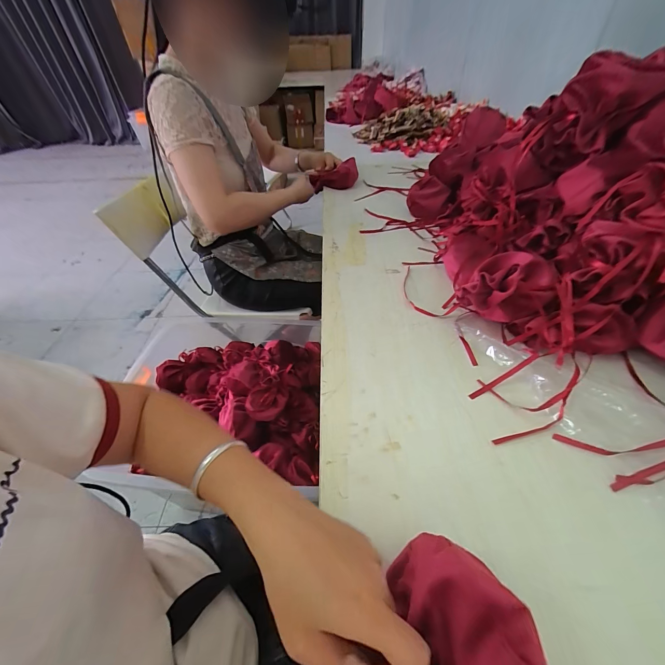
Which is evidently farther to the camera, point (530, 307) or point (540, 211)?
point (540, 211)

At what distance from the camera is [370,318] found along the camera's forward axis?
469mm

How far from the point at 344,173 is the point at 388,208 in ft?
0.534

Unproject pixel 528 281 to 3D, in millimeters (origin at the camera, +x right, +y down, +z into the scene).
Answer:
(260, -68, 397)

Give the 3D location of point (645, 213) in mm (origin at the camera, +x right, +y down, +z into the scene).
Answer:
(356, -135, 341)

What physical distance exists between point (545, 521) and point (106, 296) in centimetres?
222.3

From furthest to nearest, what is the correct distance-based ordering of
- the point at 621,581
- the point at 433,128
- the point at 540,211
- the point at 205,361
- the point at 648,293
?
the point at 433,128, the point at 205,361, the point at 540,211, the point at 648,293, the point at 621,581

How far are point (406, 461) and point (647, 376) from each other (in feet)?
1.074

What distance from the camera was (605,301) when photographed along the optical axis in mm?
372

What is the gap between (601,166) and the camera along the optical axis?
373 mm

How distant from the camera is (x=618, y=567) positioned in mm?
242

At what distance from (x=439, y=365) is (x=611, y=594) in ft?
0.794

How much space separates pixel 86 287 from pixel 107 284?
18.0cm

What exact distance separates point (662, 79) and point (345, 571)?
0.585 meters

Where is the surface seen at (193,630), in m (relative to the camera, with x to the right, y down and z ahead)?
(-0.123, 0.264, 0.265)

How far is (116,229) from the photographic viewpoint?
0.805m

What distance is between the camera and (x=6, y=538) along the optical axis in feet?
0.538

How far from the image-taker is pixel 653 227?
0.340 m

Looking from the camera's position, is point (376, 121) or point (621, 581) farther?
point (376, 121)

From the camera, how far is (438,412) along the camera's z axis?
0.350m

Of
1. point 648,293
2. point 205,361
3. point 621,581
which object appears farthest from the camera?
point 205,361

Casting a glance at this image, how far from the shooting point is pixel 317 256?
103.2 centimetres

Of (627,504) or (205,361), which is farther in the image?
(205,361)
